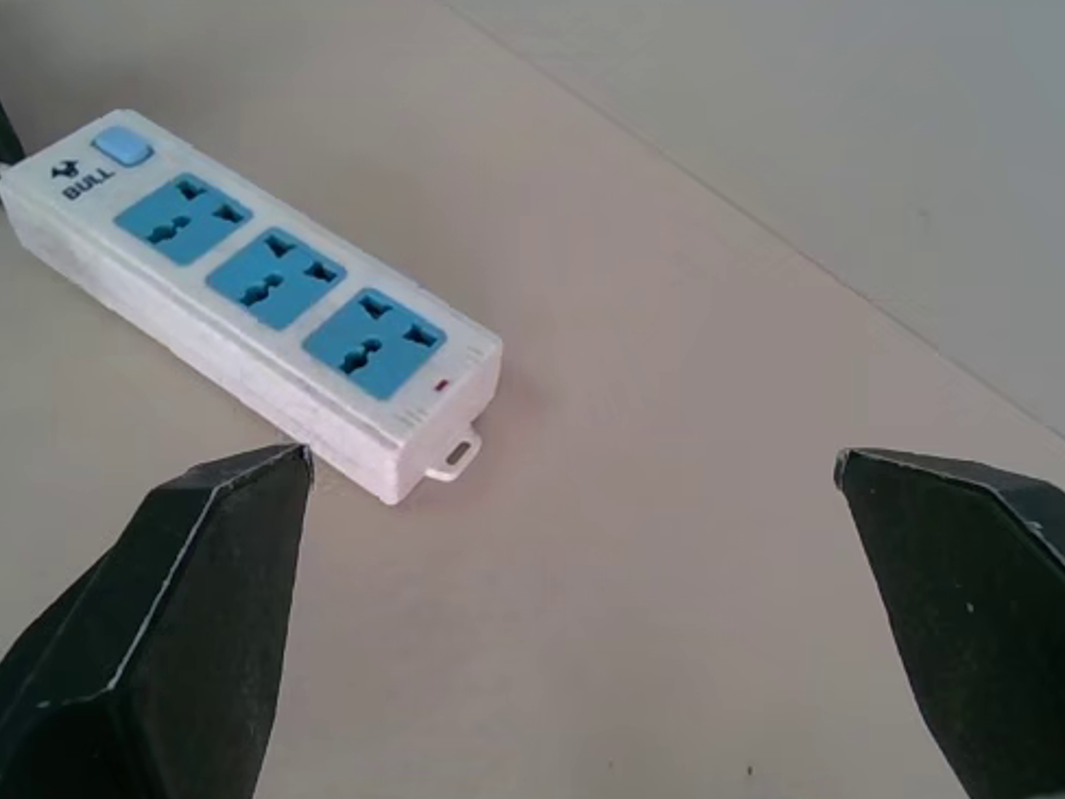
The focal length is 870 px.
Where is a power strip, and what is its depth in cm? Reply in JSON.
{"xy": [337, 348], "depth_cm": 26.2}
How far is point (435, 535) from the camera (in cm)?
27.0
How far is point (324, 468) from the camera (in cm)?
27.8
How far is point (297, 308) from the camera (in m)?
0.268
